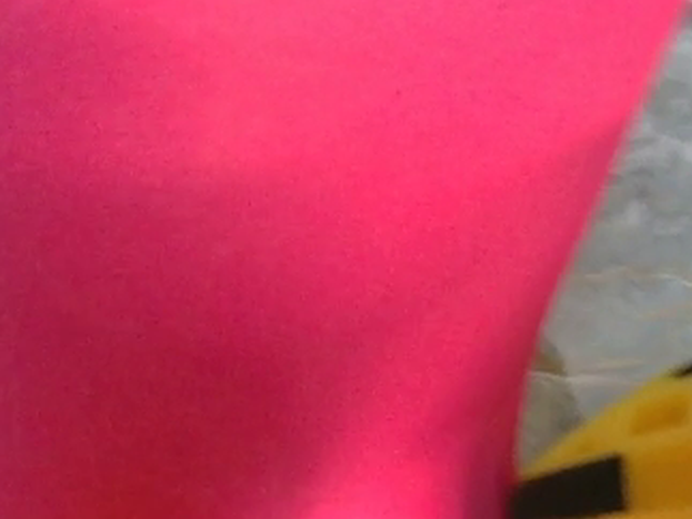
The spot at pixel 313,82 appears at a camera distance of 10cm.
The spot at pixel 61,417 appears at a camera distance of 9cm.
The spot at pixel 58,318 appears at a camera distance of 9cm.
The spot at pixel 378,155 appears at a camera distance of 11cm.
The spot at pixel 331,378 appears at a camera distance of 11cm.
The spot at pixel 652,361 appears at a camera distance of 17cm.
